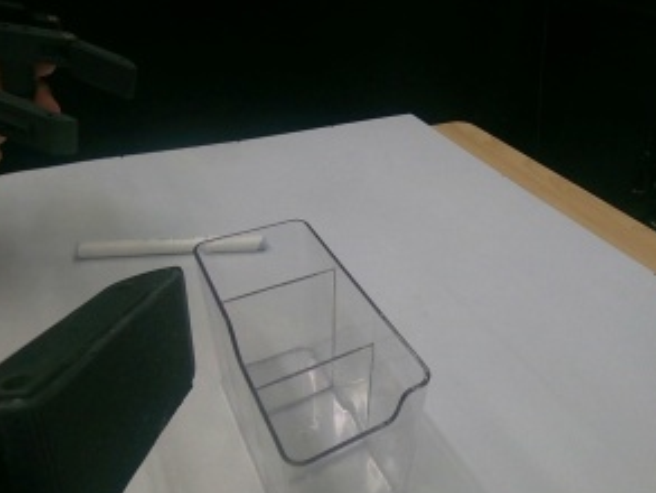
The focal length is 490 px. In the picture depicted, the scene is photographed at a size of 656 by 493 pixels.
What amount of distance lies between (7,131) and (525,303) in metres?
0.354

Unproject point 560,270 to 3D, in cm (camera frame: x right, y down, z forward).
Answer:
(20.2, 2.0, 40.4)

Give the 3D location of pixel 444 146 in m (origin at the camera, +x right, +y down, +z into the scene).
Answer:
(0.150, -0.127, 0.612)

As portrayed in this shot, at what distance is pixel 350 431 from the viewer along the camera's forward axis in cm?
27.7

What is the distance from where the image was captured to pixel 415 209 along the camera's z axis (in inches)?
19.12

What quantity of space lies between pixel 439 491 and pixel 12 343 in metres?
0.284

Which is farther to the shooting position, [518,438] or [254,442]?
[518,438]

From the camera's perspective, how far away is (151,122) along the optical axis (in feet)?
2.461

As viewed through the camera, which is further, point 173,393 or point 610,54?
point 610,54

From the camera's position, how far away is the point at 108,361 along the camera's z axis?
6.9 cm

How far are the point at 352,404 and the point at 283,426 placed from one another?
0.042 m

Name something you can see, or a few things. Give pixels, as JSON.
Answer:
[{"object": "box", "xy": [316, 352]}]

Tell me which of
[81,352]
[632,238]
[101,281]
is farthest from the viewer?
[632,238]

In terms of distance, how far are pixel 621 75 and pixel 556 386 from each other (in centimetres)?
159.7

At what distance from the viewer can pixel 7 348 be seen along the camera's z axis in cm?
33.3

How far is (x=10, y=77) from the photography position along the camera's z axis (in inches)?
13.10

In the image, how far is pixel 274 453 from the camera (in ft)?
0.608

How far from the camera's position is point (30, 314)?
0.357m
